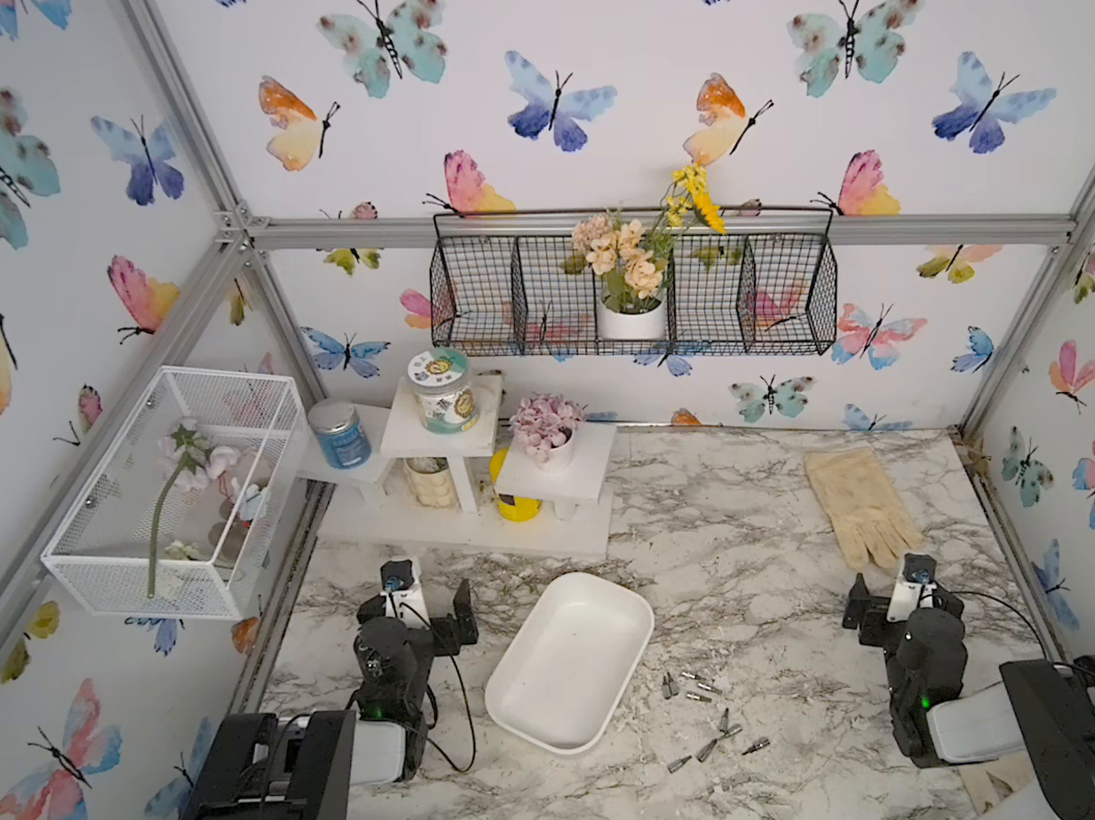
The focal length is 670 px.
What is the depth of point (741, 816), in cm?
82.3
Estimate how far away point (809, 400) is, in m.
1.212
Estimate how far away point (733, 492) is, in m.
1.148
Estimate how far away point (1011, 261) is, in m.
1.013
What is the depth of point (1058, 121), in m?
0.855
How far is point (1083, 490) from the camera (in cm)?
97.4
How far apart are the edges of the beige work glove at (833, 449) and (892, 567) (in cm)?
24.4
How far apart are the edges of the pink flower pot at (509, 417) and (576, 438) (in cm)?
9.5
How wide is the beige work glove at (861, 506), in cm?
13.3
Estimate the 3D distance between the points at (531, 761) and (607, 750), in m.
0.099
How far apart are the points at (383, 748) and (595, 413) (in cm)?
76.9
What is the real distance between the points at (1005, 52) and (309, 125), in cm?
87.0
